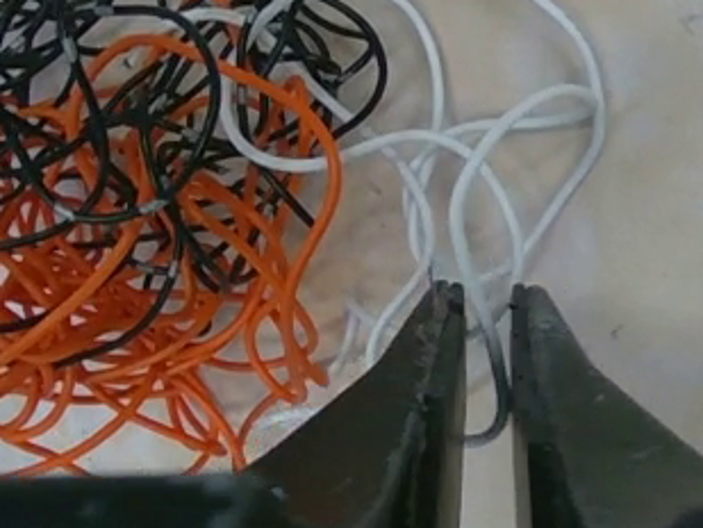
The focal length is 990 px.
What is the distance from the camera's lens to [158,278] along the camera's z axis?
6.88 inches

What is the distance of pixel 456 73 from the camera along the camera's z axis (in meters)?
0.166

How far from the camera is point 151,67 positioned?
16.8 centimetres

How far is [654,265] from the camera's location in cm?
15.6

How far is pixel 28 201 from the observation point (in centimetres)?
17.9

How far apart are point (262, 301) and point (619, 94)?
0.071m

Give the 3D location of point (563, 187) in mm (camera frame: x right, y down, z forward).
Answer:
(35, -13, 161)

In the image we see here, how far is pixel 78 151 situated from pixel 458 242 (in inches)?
2.57

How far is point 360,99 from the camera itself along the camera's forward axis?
177 millimetres

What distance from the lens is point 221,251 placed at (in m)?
0.175

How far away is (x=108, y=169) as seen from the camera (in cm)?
16.4

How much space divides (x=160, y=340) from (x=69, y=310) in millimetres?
19

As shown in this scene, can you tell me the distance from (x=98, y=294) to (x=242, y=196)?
1.14 inches

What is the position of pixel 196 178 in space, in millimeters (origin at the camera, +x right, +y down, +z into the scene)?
(-25, -14, 167)

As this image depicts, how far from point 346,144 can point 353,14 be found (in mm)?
24

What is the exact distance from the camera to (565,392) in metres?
0.101

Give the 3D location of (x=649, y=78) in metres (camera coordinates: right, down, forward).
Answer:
(0.046, -0.029, 0.147)
